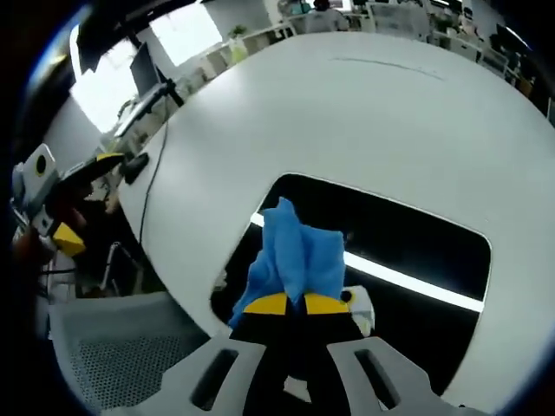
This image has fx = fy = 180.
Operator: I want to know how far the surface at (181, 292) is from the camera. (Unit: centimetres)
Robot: 16.4
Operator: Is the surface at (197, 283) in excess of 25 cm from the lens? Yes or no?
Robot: no
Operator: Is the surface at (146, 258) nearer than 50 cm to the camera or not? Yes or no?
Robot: yes
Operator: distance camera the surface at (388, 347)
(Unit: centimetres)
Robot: 4.7
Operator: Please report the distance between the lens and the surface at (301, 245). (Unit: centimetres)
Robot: 11.9
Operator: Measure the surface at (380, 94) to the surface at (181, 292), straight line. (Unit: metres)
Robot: 0.391
